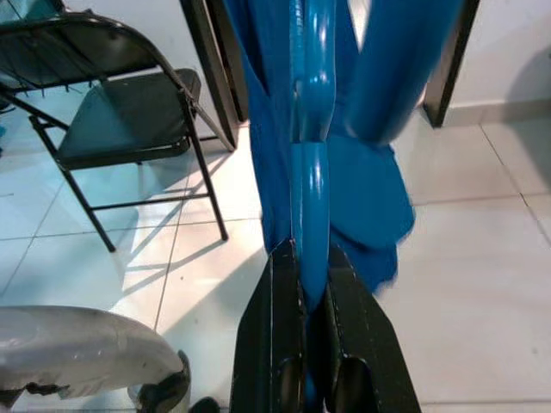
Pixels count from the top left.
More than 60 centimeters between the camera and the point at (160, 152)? Yep.
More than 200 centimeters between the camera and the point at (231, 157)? Nope.
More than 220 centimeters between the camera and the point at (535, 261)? Nope.
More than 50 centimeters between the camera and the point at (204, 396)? Yep.
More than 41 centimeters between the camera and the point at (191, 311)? Yep.
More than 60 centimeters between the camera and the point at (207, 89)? Yep.
